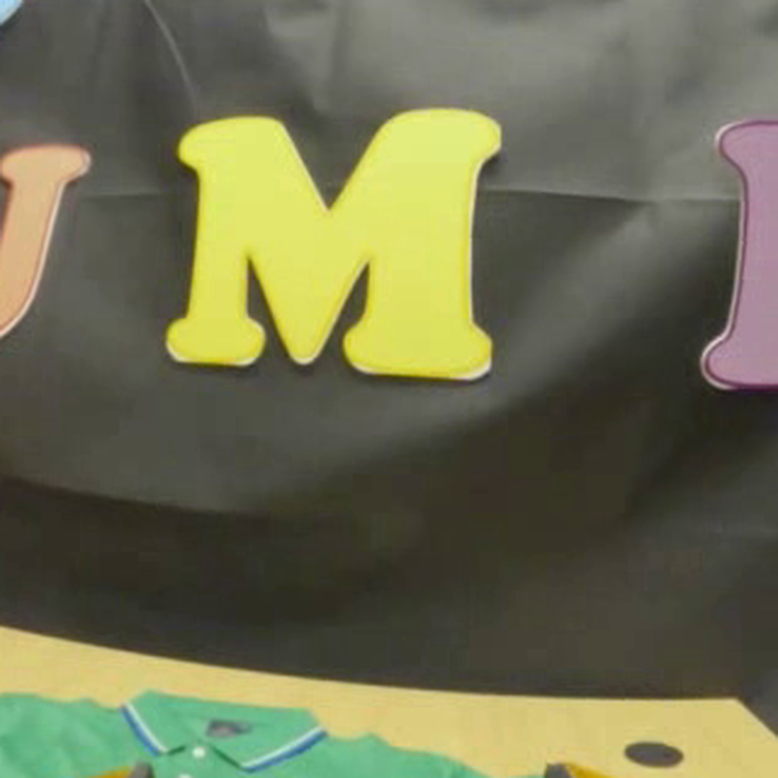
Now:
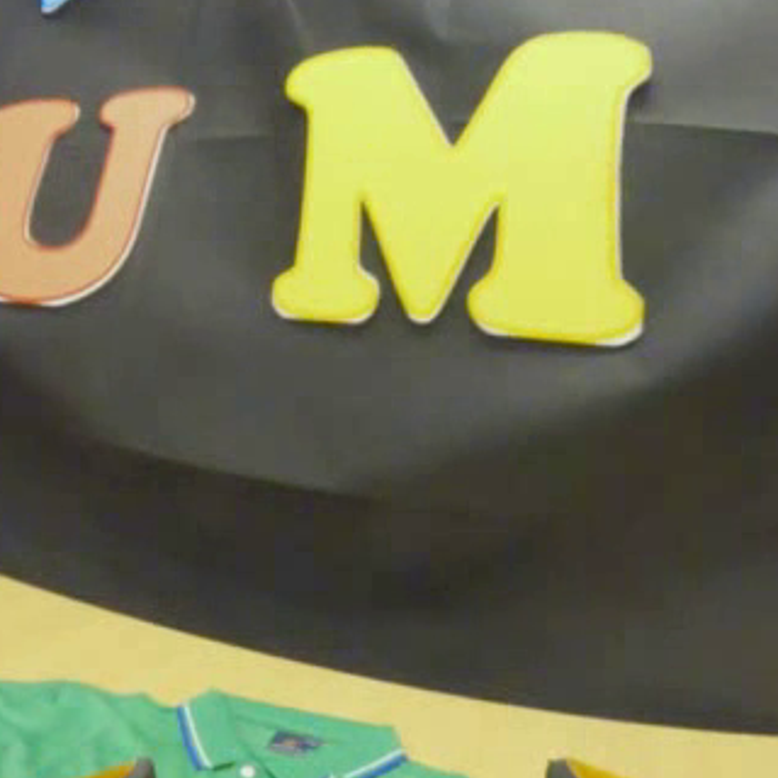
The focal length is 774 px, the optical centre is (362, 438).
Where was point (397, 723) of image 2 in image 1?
[311, 706]
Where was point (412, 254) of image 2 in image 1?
[293, 304]
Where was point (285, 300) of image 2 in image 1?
[179, 345]
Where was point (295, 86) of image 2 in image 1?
[187, 151]
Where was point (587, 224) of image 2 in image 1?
[443, 279]
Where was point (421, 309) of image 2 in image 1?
[302, 352]
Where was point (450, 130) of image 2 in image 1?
[327, 195]
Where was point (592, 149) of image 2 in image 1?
[448, 214]
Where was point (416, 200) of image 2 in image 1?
[297, 258]
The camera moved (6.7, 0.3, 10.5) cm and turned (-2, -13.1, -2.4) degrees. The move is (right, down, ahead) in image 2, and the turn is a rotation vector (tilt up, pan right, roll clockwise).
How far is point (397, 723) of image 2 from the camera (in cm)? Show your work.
Match in image 1: (311, 706)
Lens distortion: too large to triangulate
Estimated depth: about 58.7 cm
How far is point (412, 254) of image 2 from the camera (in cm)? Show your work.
Match in image 1: (293, 304)
Lens distortion: too large to triangulate
Estimated depth: about 66.3 cm
